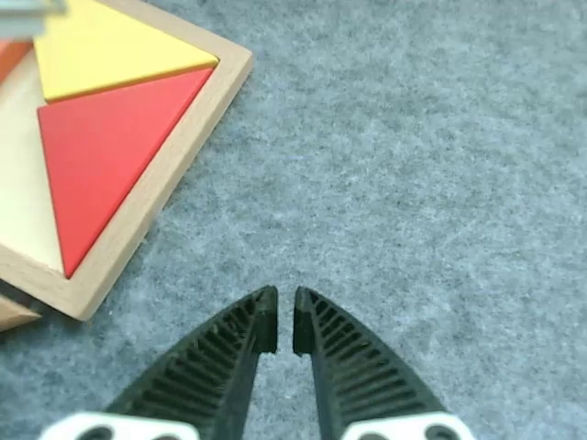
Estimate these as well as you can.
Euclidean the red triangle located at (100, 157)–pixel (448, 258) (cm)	13.5
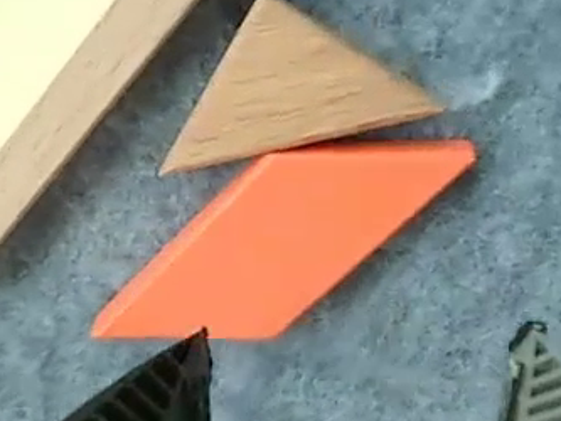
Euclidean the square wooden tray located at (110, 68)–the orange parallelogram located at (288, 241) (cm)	4.1
